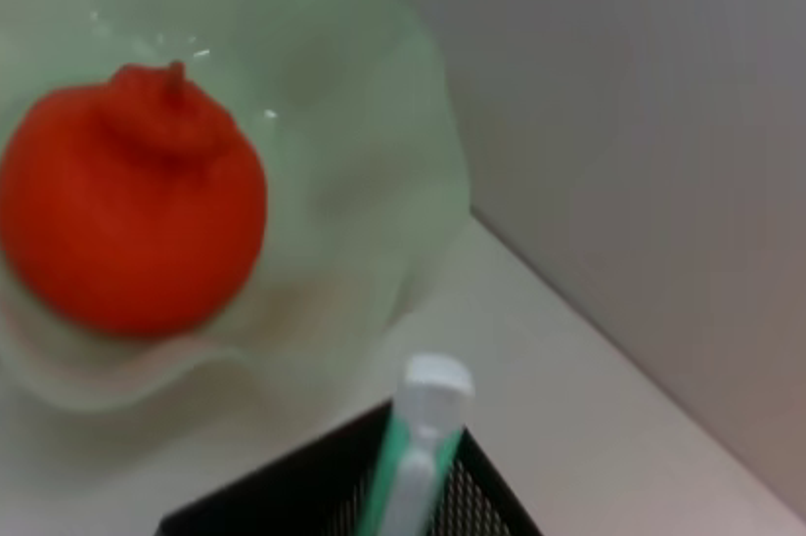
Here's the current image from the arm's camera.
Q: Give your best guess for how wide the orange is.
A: 8 centimeters
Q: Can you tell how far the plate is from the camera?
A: 40 centimeters
